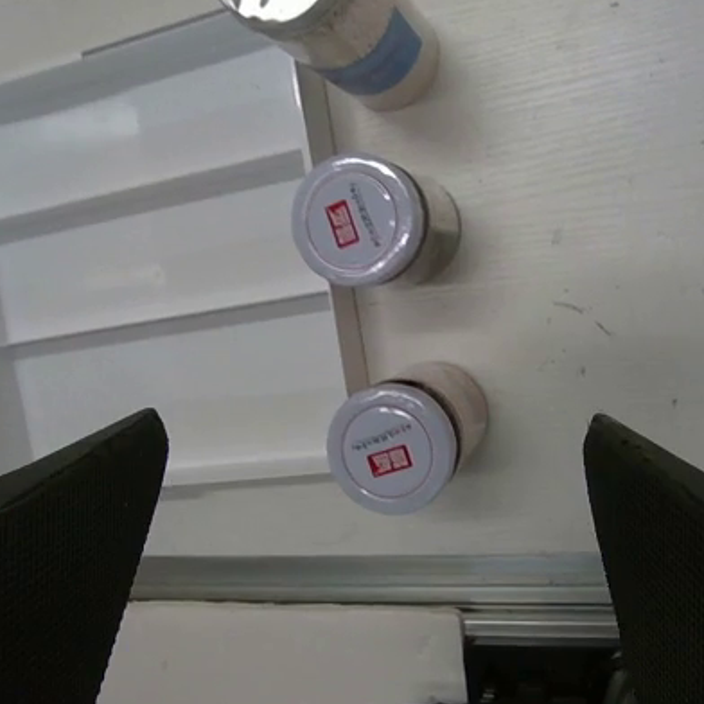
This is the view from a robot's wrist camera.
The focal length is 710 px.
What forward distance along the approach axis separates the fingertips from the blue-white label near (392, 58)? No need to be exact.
The blue-white label near (392, 58) is 24 cm ahead.
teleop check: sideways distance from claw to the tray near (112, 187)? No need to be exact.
For the tray near (112, 187): 19 cm to the left.
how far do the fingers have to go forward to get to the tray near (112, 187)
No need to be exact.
29 cm forward.
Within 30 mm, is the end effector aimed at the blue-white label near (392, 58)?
no
